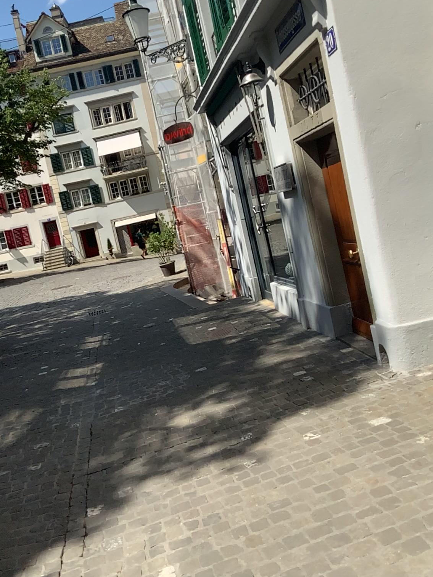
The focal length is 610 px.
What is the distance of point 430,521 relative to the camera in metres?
2.45

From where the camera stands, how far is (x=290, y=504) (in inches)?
113

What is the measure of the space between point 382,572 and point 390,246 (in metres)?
2.52

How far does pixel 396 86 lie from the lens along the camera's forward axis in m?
4.17

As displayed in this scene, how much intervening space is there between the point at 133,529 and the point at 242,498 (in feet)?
1.83

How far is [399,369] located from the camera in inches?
173

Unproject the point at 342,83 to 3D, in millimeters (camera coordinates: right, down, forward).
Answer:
(861, -1403, 4138)

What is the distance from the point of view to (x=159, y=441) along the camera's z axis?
4195 mm

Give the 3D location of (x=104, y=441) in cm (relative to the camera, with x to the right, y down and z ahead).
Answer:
(-82, 111, 446)

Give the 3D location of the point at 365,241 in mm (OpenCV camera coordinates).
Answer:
(1060, -340, 4355)

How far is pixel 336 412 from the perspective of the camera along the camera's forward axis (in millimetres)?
3856

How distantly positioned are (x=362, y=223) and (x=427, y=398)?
1295mm

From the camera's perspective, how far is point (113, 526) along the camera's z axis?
3.12 metres

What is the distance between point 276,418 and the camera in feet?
13.2

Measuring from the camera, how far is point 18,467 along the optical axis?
4.30 m

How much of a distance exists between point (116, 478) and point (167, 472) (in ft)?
1.15
